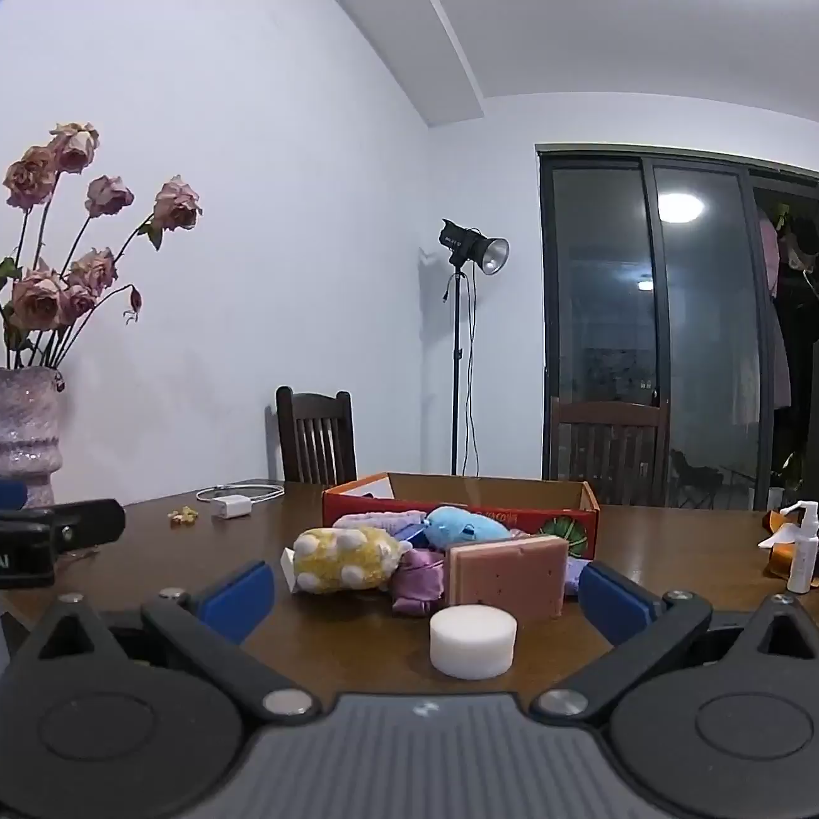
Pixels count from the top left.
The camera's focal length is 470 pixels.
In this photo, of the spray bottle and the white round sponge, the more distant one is the spray bottle.
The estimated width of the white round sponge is 5.7 centimeters.
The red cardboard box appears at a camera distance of 48.1 centimeters.
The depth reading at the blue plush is 42.7 centimeters.
